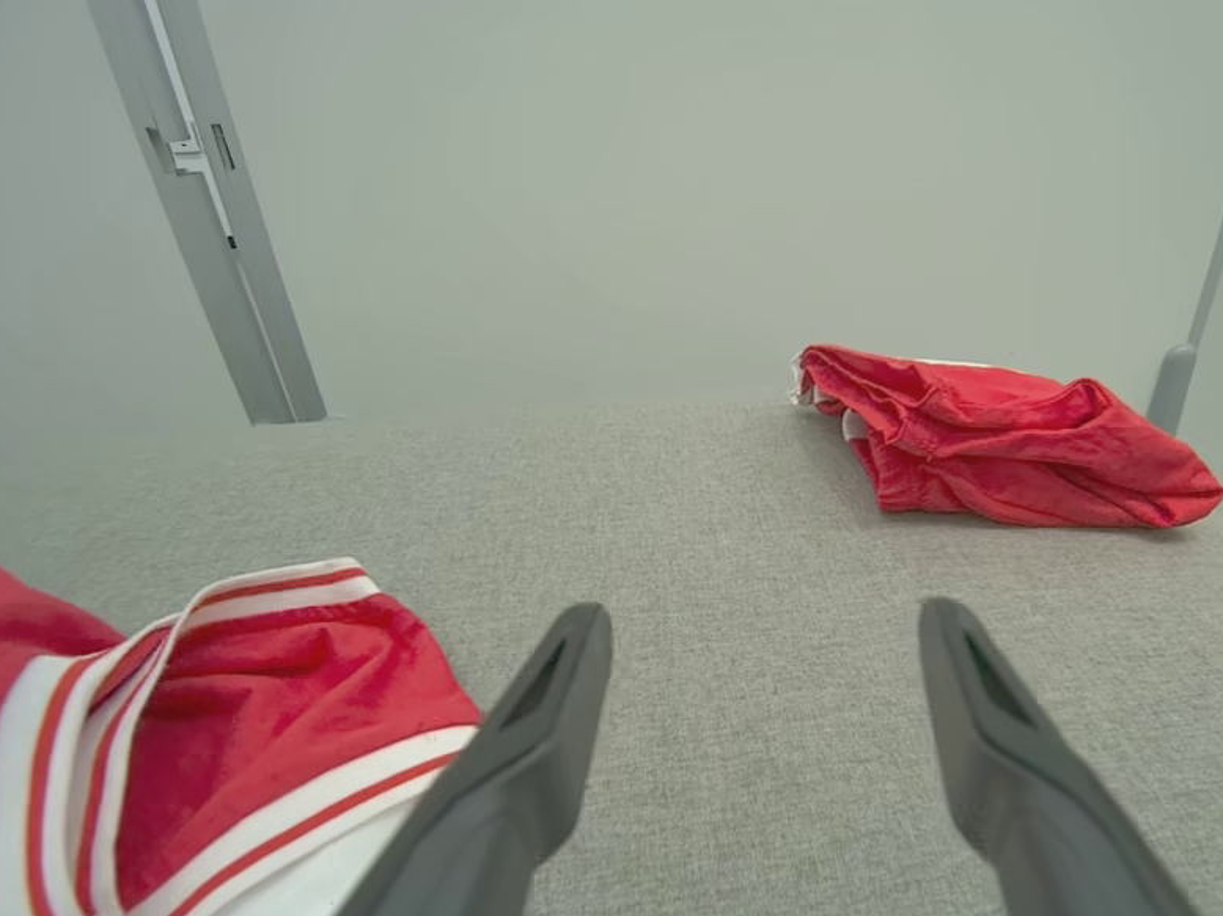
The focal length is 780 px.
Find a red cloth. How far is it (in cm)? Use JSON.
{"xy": [1011, 445], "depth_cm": 31.1}
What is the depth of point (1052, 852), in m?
0.07
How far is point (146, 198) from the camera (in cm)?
64.1
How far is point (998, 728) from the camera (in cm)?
8.4
